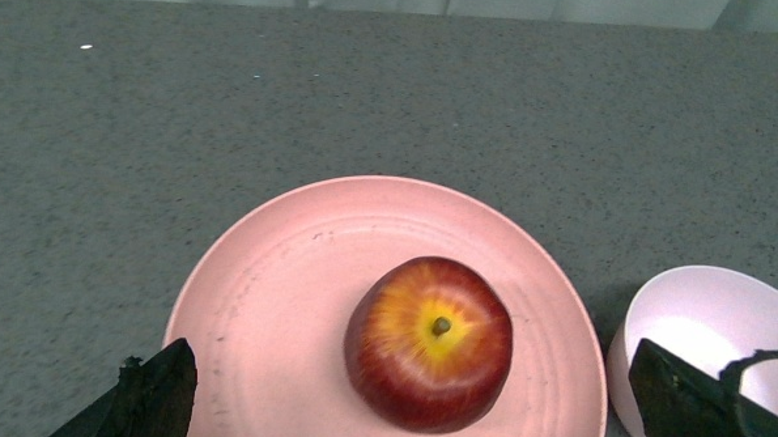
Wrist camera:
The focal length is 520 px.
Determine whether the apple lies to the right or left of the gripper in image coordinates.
right
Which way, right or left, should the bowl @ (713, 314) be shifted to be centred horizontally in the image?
left
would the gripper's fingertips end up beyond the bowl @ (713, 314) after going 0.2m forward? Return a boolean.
true
